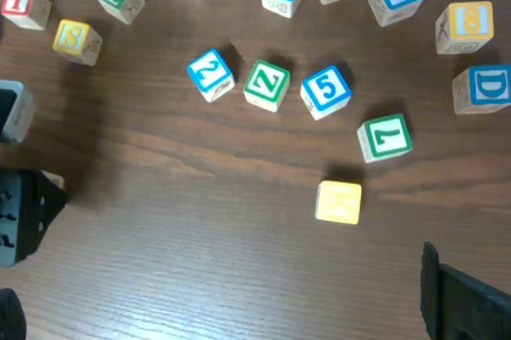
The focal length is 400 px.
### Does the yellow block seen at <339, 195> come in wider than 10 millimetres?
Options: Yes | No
Yes

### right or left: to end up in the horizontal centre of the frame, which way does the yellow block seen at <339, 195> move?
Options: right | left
left

